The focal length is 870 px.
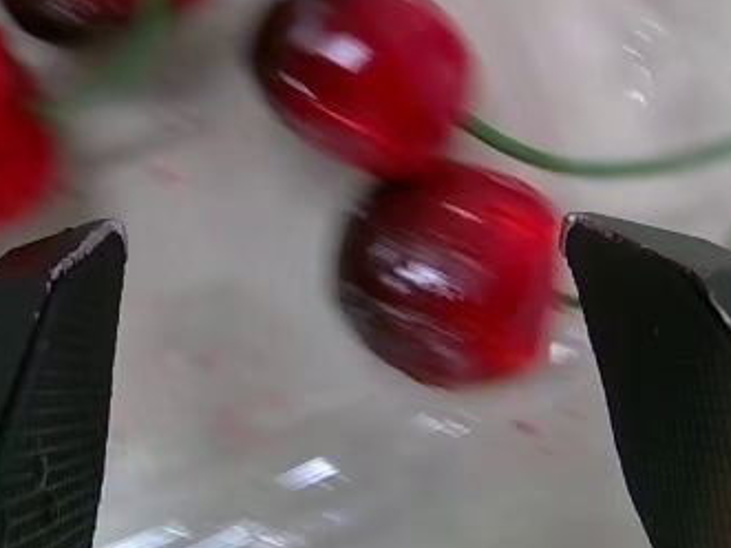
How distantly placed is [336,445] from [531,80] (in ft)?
0.208

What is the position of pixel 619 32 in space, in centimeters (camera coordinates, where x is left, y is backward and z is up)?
(-3.8, -13.1, 3.6)

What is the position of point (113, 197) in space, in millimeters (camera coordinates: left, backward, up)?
(38, -126, 11)

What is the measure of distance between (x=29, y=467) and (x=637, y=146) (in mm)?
101

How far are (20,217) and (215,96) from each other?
3.4cm

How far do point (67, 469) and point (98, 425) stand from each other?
0.015m

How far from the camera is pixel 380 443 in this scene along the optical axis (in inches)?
5.47

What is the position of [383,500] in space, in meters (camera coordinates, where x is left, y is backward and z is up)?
(-0.002, -0.140, -0.035)

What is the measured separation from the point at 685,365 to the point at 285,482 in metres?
0.075

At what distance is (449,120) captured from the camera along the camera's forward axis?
121 mm

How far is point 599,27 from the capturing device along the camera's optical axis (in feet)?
0.427

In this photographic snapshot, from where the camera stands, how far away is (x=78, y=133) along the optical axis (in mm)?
123

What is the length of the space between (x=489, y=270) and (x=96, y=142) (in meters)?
0.060

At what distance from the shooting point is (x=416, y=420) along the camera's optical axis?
139mm

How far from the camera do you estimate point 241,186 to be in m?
0.128

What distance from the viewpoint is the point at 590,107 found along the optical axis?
13.3 centimetres

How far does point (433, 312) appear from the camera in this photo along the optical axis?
0.123 metres

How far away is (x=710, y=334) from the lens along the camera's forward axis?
0.254 ft
